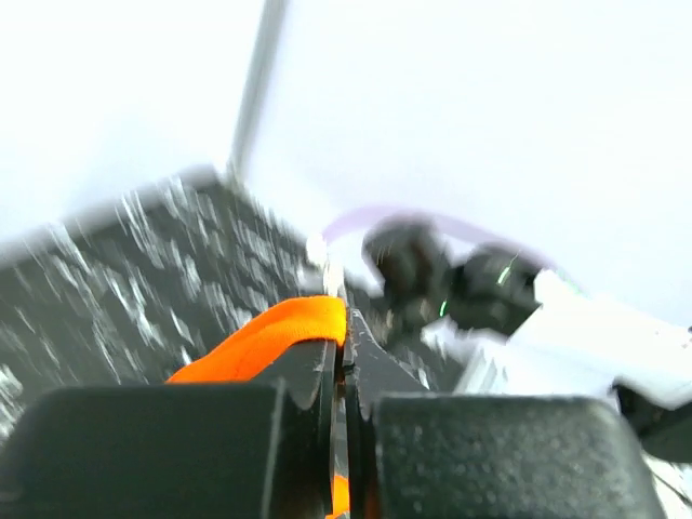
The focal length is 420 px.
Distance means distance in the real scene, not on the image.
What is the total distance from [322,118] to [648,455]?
0.759 m

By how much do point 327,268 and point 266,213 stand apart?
565 millimetres

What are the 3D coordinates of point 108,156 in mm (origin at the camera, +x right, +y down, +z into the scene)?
(-413, -185, 722)

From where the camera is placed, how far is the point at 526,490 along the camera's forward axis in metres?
0.030

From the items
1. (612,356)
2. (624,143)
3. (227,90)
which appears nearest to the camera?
(612,356)

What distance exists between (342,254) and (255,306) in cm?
27.3

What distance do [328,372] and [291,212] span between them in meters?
0.967

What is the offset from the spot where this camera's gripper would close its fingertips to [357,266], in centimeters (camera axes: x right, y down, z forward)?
(2.5, -1.2, 85.5)

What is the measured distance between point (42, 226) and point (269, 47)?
1.768ft

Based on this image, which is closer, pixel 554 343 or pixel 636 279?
pixel 554 343

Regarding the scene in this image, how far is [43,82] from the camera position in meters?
0.558

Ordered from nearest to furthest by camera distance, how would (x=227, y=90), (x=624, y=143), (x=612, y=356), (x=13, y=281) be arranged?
(x=612, y=356)
(x=624, y=143)
(x=13, y=281)
(x=227, y=90)

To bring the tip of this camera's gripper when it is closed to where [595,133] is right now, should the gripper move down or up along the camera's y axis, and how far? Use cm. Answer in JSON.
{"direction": "up", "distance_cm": 21.7}

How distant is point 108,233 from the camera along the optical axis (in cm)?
81.1

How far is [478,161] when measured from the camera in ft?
2.448

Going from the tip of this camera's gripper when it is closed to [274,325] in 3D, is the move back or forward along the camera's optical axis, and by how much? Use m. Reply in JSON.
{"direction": "back", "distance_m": 0.034}

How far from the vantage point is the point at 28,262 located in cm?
71.1

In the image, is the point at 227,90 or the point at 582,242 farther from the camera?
the point at 227,90

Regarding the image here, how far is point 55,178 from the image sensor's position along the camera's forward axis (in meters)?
0.666

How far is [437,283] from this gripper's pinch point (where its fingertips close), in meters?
0.285

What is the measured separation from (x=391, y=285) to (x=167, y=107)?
0.584m

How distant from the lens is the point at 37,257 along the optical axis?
72.2 centimetres

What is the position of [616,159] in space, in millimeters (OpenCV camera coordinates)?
(412, -159, 639)

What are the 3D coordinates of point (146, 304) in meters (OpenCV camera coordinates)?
(-0.354, 0.072, 0.738)

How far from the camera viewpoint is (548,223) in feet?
2.407

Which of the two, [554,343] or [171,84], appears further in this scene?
[171,84]

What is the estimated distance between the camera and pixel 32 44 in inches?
20.47
